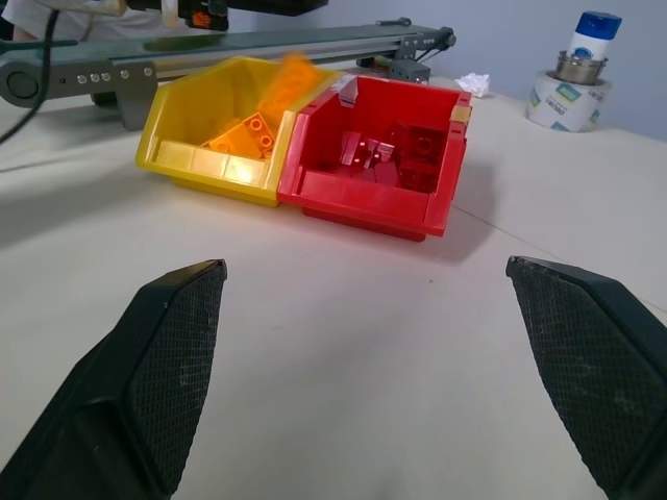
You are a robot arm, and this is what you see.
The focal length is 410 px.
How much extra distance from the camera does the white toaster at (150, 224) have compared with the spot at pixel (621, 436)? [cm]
No white toaster visible
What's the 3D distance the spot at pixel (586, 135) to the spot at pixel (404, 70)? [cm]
27.8 centimeters
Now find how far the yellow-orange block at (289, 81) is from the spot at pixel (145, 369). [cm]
38.1 centimeters
